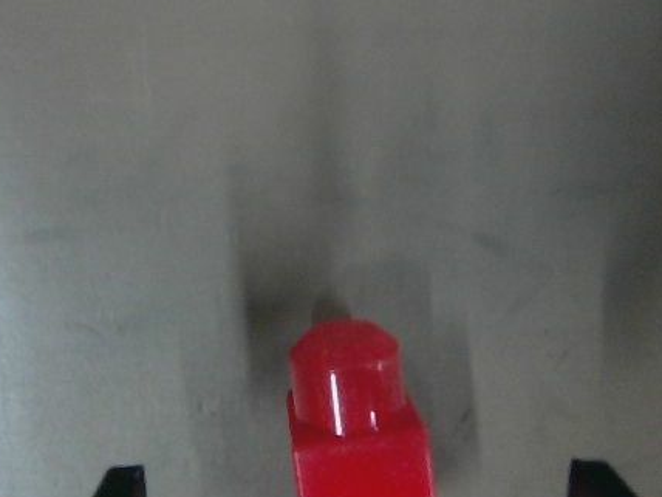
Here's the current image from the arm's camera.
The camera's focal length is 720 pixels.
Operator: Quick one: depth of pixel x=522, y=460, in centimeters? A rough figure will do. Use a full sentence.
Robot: The z-distance from the camera to pixel x=522, y=460 is 20 centimeters.
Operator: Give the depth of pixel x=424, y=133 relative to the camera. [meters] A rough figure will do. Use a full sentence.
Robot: Pixel x=424, y=133 appears at a camera distance of 0.18 meters.
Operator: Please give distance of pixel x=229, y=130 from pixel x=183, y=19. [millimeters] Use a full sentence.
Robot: The actual distance between pixel x=229, y=130 and pixel x=183, y=19 is close to 28 millimeters.
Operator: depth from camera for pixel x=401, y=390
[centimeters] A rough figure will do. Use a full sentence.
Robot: From where the picture was taken, pixel x=401, y=390 is about 17 centimeters away.
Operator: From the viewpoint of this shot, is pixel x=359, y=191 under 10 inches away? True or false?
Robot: true
